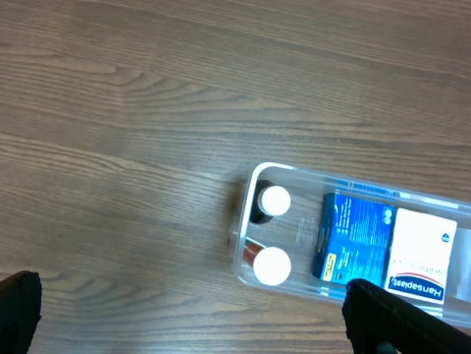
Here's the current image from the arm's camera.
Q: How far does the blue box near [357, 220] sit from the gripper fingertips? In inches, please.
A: 14.9 inches
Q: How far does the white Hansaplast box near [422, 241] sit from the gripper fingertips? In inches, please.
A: 16.9 inches
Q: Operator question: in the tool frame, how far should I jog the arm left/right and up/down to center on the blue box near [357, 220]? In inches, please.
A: 8.4 inches right; 6.2 inches down
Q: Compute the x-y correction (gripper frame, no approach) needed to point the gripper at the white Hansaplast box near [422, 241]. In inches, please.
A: 11.6 inches right; 7.0 inches down
